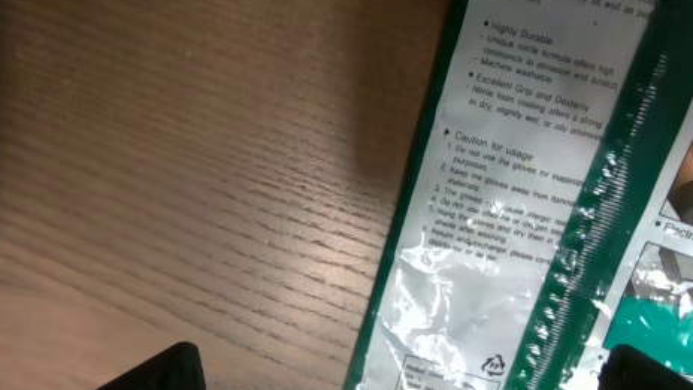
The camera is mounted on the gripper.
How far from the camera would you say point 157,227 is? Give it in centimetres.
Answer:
around 18.6 cm
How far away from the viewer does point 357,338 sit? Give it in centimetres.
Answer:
around 17.9 cm
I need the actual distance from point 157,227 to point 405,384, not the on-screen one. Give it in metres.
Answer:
around 0.106 m
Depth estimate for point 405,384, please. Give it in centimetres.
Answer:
around 16.9 cm
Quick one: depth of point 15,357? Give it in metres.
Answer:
around 0.212 m
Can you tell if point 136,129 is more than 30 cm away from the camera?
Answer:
no
